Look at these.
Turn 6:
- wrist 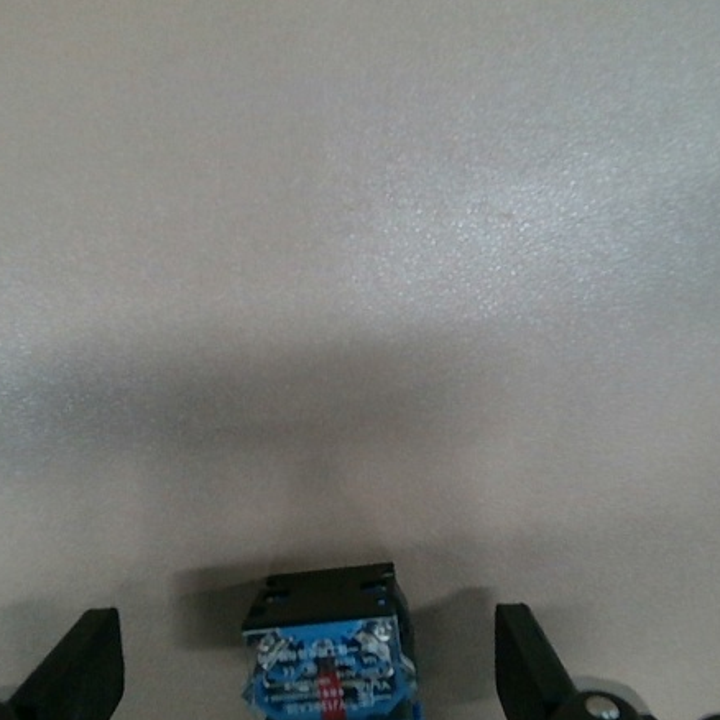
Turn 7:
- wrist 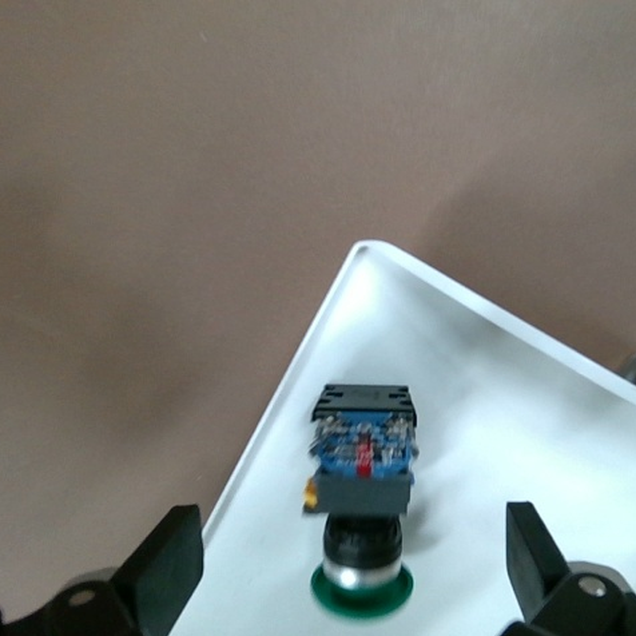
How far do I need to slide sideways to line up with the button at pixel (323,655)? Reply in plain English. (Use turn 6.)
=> Close to 0.5 centimetres right.
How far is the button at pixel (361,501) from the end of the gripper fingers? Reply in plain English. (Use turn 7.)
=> That's about 2.4 centimetres.
